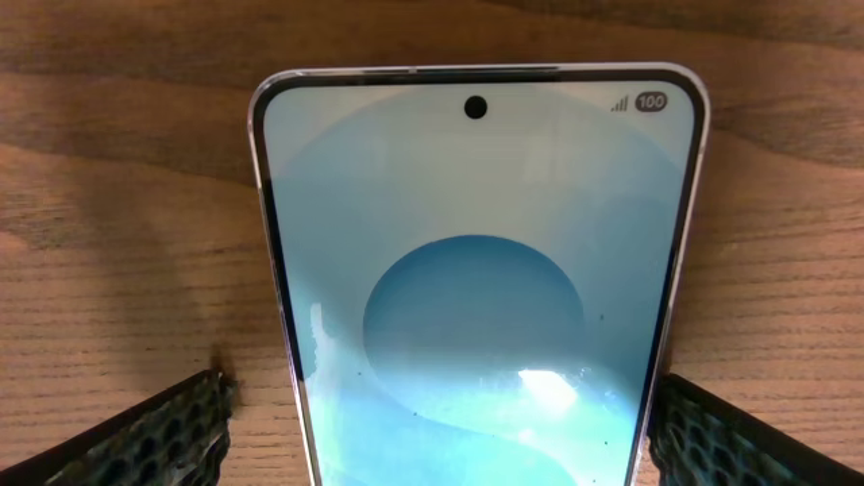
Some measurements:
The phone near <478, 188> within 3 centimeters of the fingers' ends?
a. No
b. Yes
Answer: a.
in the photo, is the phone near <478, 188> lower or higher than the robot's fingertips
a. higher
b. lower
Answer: a.
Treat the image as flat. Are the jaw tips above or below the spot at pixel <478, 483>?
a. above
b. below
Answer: a.
